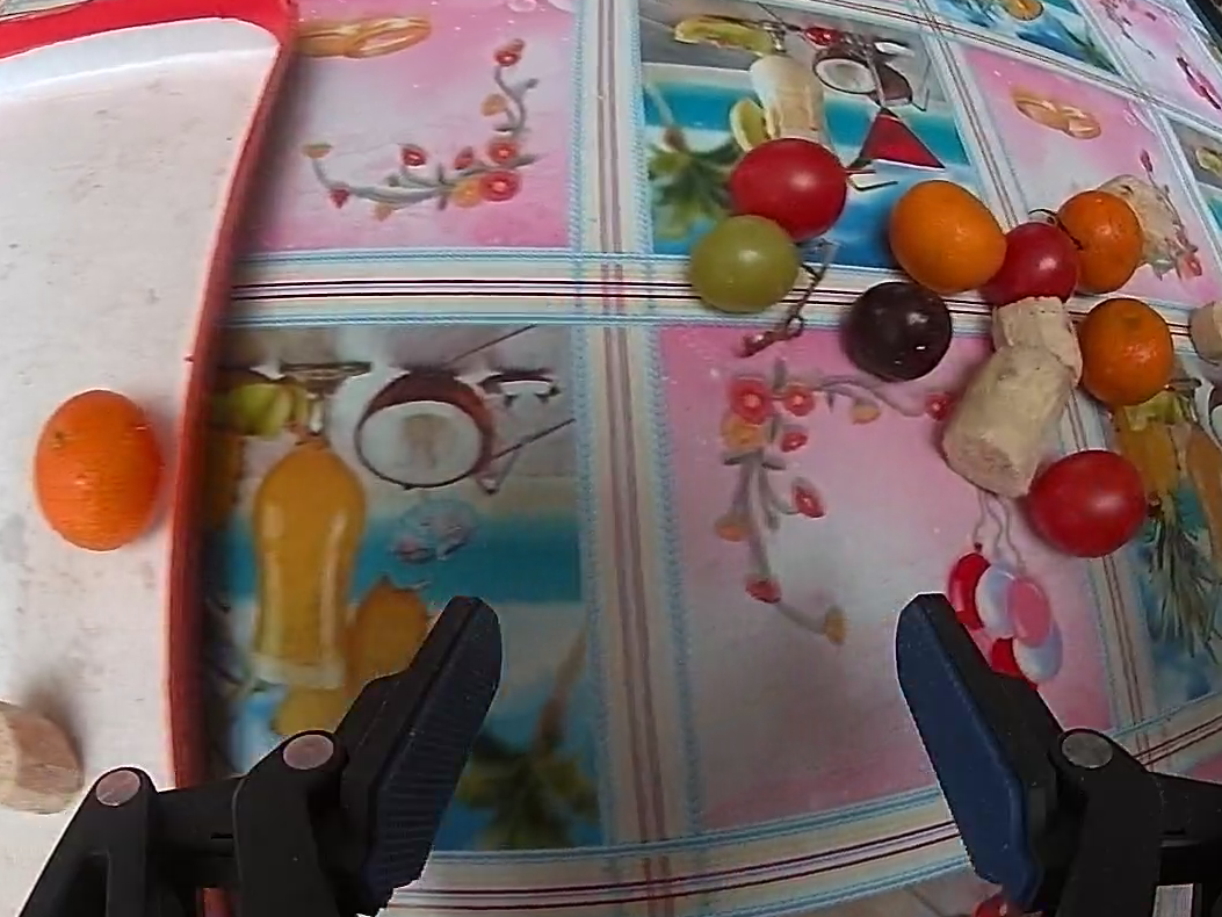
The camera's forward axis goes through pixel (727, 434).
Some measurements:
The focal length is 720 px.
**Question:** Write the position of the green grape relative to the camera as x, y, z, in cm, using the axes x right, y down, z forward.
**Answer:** (1.1, -3.8, 17.5)

